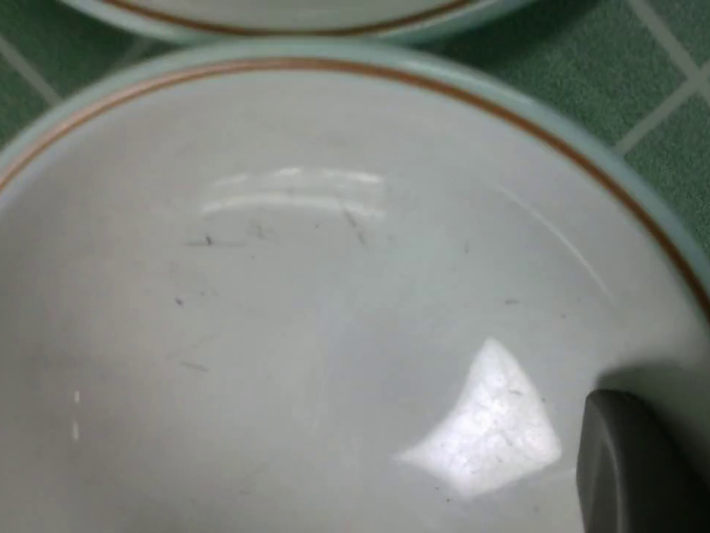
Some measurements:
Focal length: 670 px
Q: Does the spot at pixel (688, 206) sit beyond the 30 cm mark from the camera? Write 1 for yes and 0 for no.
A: 0
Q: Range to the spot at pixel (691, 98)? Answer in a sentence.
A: Its depth is about 12 cm.
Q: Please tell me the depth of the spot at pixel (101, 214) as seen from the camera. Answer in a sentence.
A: That's 11 cm.
